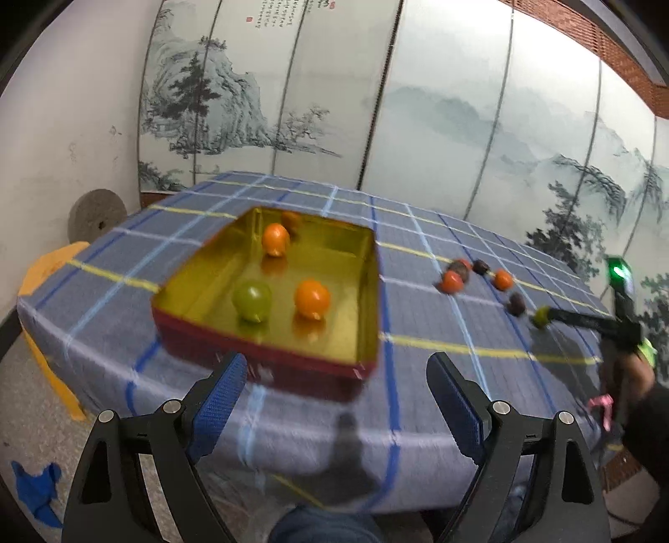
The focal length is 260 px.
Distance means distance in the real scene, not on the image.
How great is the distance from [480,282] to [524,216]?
0.858m

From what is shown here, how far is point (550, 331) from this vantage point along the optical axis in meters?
0.321

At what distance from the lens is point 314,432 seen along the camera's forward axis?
159mm

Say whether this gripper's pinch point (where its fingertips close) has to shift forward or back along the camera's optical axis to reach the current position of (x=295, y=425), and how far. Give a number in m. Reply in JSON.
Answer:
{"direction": "forward", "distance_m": 0.031}

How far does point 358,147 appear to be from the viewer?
38.27 inches

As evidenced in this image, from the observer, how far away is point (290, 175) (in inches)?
46.95

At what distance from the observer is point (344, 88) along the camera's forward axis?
86.6 cm

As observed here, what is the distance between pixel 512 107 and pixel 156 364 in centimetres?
133.5

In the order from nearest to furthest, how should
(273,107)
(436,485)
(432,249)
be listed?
(436,485) → (432,249) → (273,107)

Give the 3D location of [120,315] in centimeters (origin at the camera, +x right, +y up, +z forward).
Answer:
(-22.1, -3.4, 19.5)

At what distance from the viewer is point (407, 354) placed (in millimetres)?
240

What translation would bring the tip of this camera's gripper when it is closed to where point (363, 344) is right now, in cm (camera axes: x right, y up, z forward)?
(2.6, -2.0, 9.1)

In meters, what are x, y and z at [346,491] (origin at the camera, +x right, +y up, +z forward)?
(0.007, -0.139, 0.129)

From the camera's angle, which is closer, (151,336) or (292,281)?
(151,336)

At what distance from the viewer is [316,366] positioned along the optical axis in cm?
15.7

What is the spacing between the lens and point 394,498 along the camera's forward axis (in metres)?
0.130

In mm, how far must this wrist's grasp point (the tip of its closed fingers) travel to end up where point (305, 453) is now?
85

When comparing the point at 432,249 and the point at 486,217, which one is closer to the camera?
the point at 432,249

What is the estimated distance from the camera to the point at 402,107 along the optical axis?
0.824 metres

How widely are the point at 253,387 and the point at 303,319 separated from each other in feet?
0.302

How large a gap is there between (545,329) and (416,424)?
326mm

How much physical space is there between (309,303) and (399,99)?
979mm

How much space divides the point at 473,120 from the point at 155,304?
1179 millimetres

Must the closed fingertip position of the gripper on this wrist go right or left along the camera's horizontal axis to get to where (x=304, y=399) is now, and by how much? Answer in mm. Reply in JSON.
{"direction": "left", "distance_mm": 24}

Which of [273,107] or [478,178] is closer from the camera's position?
[478,178]

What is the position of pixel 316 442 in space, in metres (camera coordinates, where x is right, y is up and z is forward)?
(-0.013, -0.110, 0.153)

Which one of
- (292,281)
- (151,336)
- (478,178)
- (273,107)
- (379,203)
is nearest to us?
(151,336)
